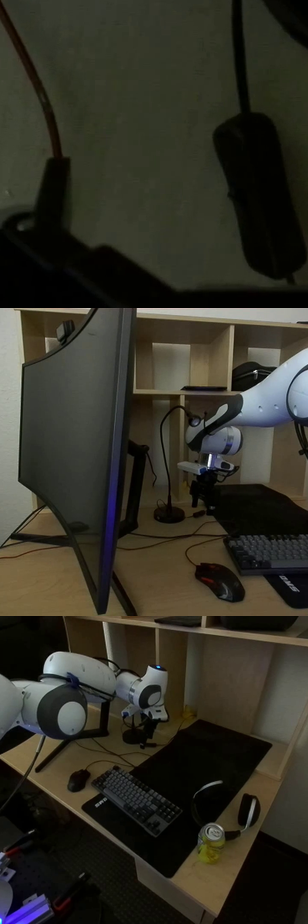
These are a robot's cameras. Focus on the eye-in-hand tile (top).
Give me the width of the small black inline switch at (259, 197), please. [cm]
2.0 cm.

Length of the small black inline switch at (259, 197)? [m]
0.058 m.

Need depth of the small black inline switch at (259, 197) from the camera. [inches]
6.6 in.

